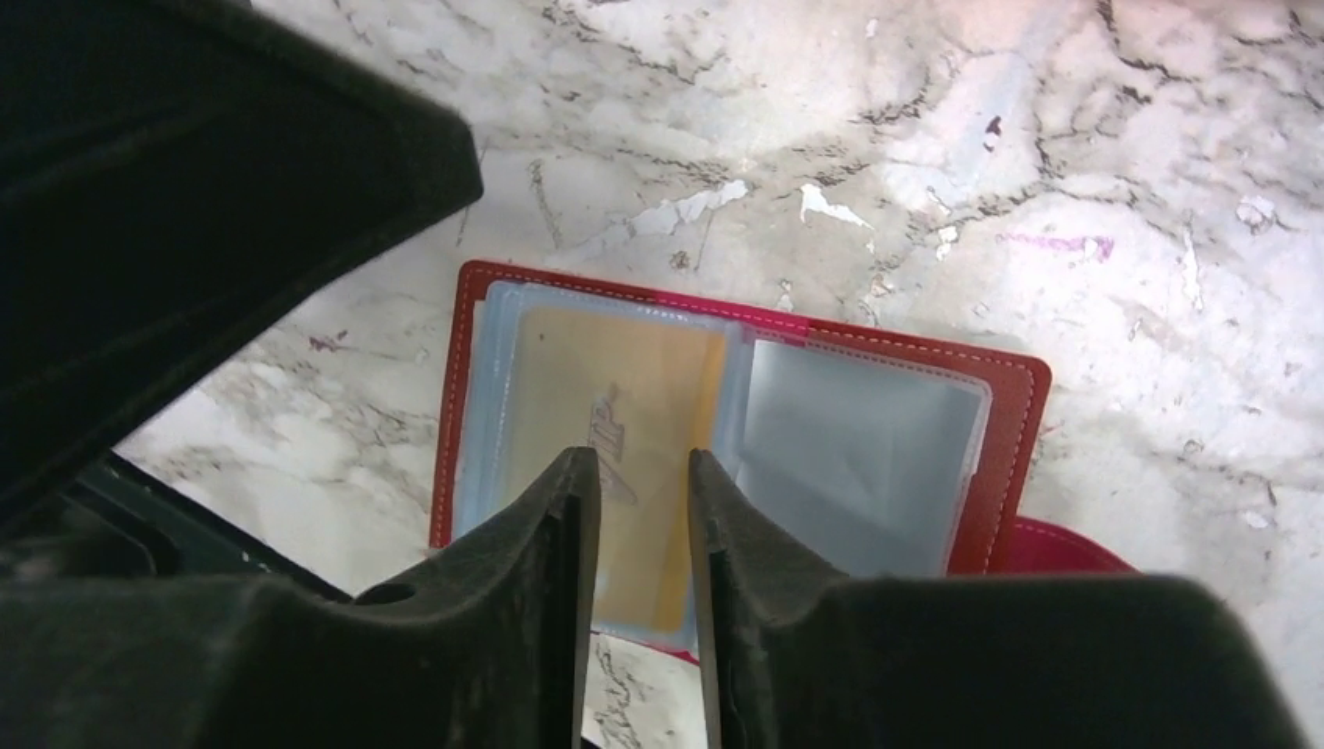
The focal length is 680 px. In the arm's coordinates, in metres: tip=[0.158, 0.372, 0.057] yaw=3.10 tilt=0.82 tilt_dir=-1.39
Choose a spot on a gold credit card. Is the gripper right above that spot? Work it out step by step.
Gold credit card: at (619, 375)
Spot straight below the gripper: (673, 440)
Offset right in the picture ≈ -0.014 m
Offset up in the picture ≈ 0.017 m
Picture right, in the arm's axes = (cos(yaw), sin(yaw)) = (cos(3.10), sin(3.10)) = (-0.999, 0.042)
Picture up, in the arm's axes = (-sin(yaw), cos(yaw)) = (-0.042, -0.999)
Move = offset right · picture right + offset up · picture up = -0.014 · (-0.999, 0.042) + 0.017 · (-0.042, -0.999) = (0.013, -0.018) m
New position = tip + move = (0.158, 0.372) + (0.013, -0.018) = (0.171, 0.354) m
Distance to move = √(0.013² + (-0.018)²) = 0.022 m
Lined up (within 0.02 m)? 0.022 ≥ 0.02, so no
